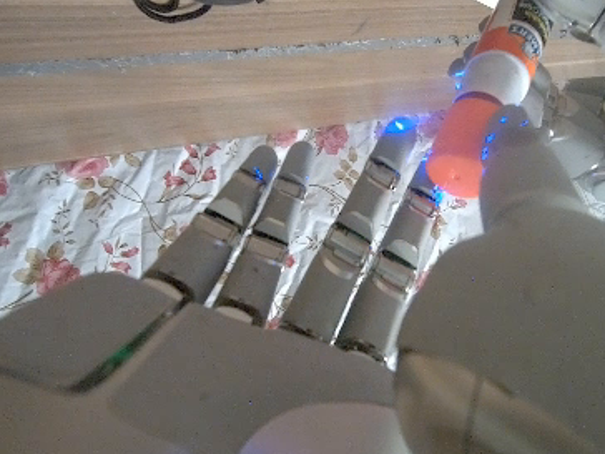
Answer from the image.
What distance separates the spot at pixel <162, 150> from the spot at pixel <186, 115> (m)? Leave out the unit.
0.134
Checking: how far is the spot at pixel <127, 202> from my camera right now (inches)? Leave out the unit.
22.1
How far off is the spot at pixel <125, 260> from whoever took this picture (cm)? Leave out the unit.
55.7
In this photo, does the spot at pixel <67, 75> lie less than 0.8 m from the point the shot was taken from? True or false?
true
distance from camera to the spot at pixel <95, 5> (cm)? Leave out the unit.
25.5
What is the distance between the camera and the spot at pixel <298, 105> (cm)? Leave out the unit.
51.6
